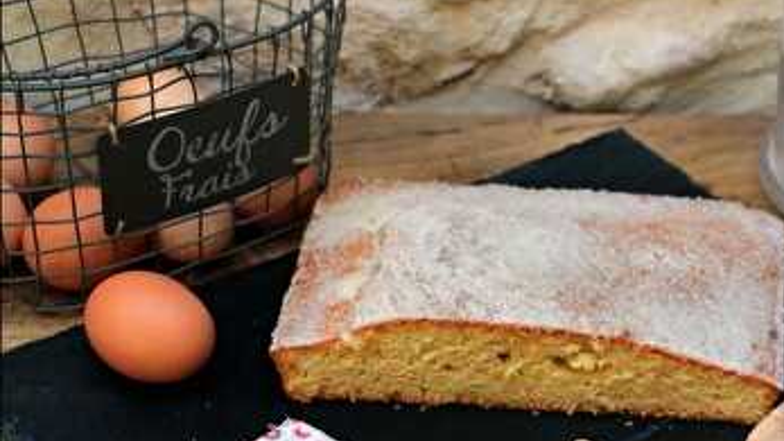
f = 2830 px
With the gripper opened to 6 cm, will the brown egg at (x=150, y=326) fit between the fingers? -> yes
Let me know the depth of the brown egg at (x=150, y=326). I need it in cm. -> 118.5 cm
